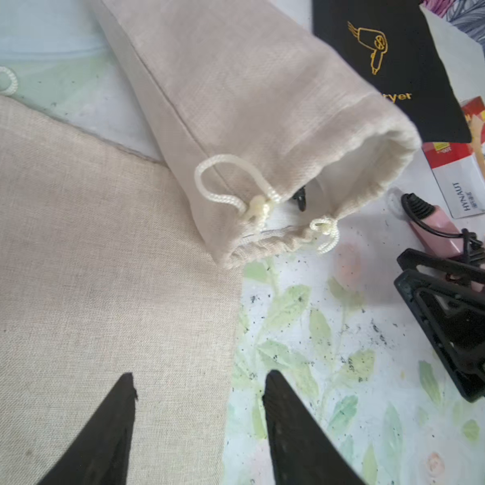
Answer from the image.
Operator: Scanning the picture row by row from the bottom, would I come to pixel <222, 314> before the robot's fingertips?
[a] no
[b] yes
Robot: a
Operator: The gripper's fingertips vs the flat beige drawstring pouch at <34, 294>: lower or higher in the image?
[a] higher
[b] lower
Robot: b
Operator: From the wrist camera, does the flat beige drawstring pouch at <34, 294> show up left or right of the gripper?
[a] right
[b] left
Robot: b
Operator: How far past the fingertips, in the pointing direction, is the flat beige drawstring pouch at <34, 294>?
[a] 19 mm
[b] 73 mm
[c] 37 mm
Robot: b
